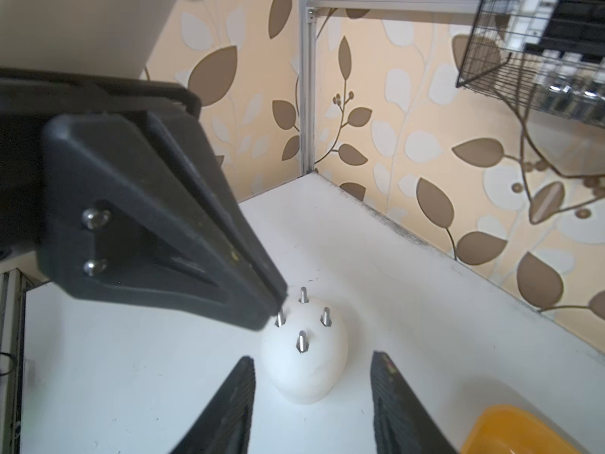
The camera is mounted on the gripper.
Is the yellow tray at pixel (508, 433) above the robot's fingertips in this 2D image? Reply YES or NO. NO
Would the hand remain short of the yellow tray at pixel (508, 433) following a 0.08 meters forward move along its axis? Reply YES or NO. YES
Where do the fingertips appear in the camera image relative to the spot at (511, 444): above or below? above
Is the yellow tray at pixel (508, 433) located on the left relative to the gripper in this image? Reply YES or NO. NO
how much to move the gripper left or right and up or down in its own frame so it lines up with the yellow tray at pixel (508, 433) right by 0.239 meters, down by 0.264 meters
